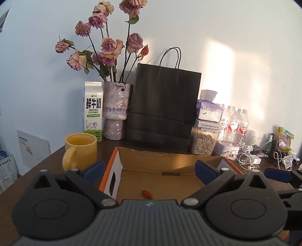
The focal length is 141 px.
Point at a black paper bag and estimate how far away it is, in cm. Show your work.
Location: (162, 109)
Edge pixels: (132, 92), (196, 103)
Size in pixels = √((196 - 132)² + (103 - 92)²) = 65 px
Real size ≈ 24.9 cm
Distance from the camera = focal length · real size / size in pixels = 141 · 24.9 / 65 = 54.0 cm
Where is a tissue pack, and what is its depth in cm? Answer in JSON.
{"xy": [209, 111], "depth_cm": 49.8}
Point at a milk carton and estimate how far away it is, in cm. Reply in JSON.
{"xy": [93, 111], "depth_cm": 50.2}
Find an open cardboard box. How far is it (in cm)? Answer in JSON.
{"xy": [169, 160], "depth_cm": 38.5}
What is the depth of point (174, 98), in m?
0.526
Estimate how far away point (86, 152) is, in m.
0.339
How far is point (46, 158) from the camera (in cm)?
34.7
